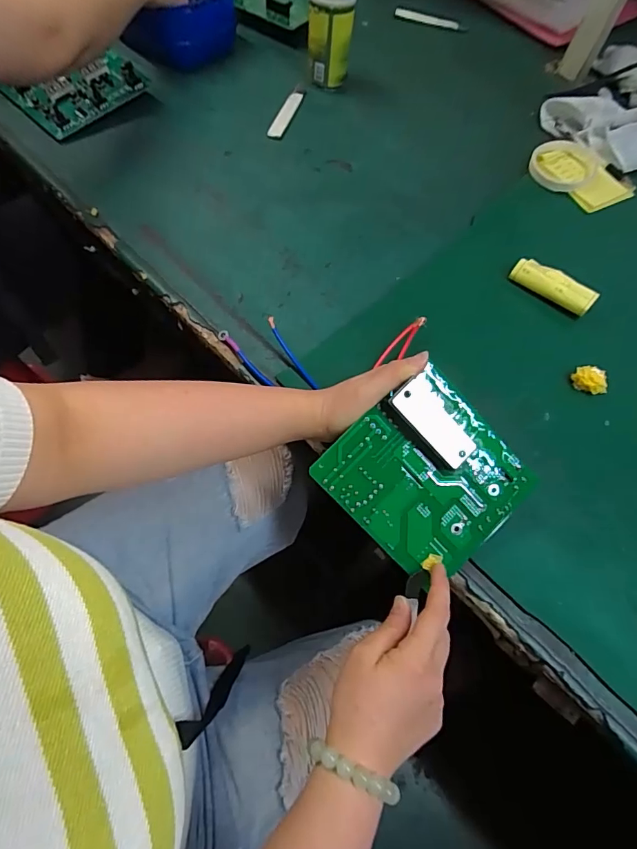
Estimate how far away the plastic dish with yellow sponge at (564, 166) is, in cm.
64.8
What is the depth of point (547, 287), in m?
0.526
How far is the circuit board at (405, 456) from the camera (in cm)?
38.4
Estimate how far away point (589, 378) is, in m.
0.482
